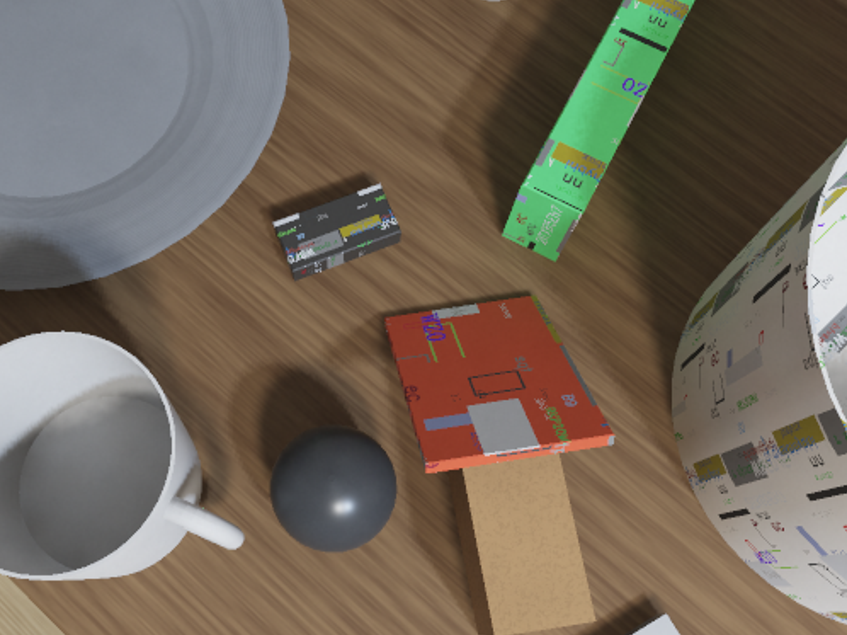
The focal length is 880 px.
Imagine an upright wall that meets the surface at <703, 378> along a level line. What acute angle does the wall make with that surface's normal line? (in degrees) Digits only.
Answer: 88
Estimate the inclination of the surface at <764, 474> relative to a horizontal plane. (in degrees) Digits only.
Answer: 88
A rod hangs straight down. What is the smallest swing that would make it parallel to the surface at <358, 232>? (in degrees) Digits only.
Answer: 90
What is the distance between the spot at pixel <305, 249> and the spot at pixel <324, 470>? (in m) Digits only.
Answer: 0.13
